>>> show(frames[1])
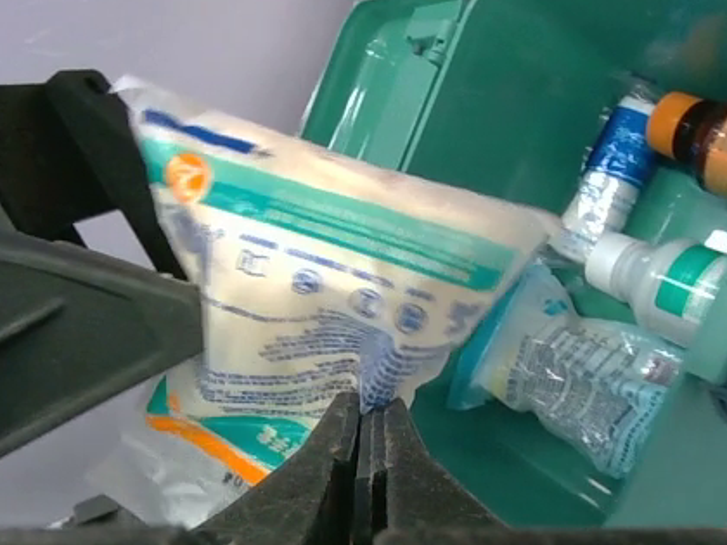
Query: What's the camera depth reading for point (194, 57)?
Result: 23.3 inches
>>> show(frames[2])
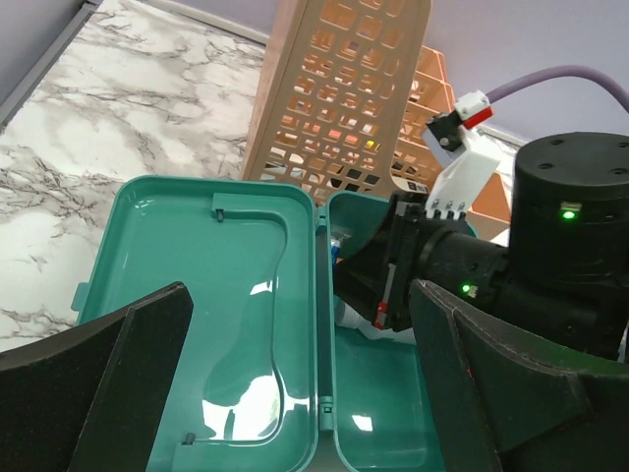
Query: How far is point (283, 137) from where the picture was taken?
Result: 14.3 inches
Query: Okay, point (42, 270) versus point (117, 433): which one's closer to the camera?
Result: point (117, 433)
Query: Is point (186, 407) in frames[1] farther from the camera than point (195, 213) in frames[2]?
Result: no
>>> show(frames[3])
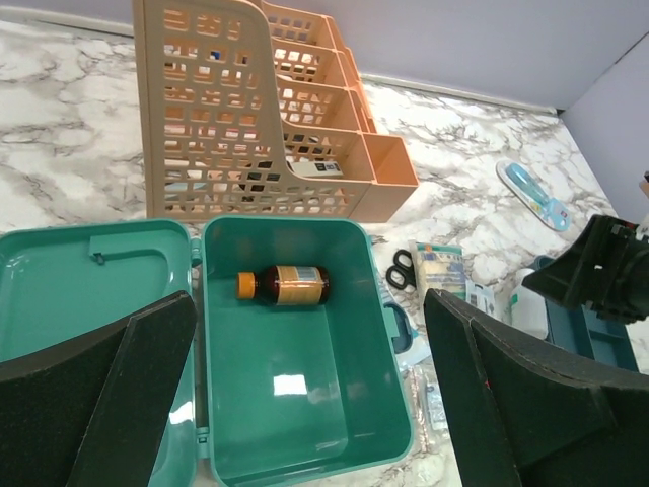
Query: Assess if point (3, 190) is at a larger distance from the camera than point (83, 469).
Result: yes
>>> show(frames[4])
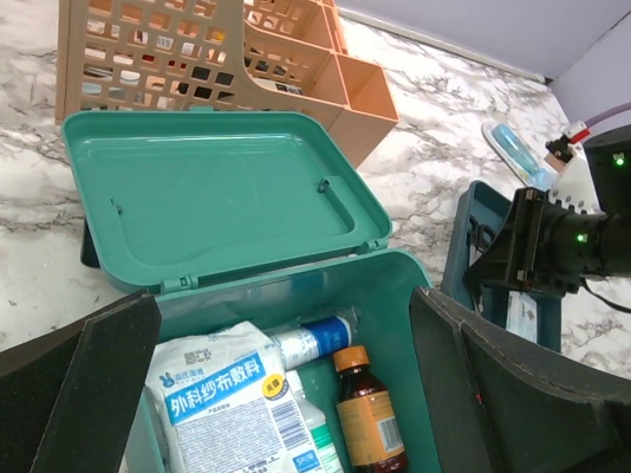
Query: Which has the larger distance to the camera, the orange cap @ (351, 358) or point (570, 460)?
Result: the orange cap @ (351, 358)
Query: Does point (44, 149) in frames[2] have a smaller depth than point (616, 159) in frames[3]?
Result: yes
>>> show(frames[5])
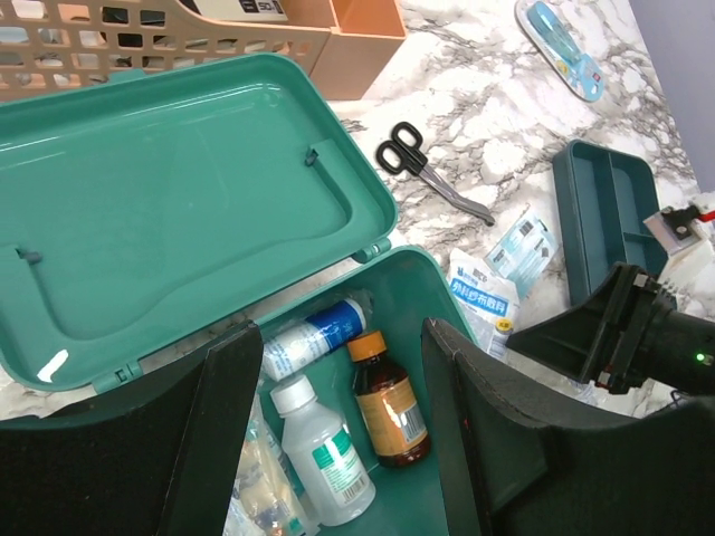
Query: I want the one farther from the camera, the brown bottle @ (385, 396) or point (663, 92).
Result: point (663, 92)
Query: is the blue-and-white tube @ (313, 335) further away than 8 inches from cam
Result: yes
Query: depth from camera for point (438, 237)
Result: 17.0 inches
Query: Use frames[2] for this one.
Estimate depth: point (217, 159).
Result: 18.1 inches
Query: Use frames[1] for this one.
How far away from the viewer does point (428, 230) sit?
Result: 4.7 inches
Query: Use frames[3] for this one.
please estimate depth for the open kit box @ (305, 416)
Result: 16.0 inches
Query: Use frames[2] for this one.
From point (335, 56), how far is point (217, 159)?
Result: 8.6 inches
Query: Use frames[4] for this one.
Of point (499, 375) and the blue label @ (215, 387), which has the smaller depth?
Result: point (499, 375)
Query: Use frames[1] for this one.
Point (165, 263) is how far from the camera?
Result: 9.7 inches
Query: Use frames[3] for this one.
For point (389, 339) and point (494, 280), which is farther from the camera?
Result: point (494, 280)
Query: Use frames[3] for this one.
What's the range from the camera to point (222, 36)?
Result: 10.7 inches
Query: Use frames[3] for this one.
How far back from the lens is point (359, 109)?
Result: 22.8 inches
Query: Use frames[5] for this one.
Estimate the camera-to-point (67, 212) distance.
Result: 9.2 inches
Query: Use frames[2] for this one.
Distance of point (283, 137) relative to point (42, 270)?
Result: 9.6 inches
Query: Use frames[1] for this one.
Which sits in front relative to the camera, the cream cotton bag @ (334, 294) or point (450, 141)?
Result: the cream cotton bag @ (334, 294)
